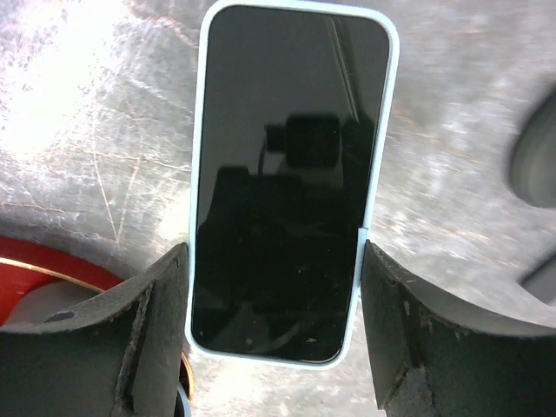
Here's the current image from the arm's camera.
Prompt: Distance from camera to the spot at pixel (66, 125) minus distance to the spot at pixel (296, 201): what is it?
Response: 1.3 inches

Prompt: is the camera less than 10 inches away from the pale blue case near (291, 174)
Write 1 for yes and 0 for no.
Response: 1

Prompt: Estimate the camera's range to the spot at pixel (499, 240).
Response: 11.8 inches

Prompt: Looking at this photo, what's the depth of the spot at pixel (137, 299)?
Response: 3.5 inches

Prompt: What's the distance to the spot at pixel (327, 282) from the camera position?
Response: 5.8 inches

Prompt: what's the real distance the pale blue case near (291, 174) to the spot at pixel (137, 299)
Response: 2.9 inches

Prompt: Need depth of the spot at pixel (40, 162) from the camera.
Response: 7.0 inches

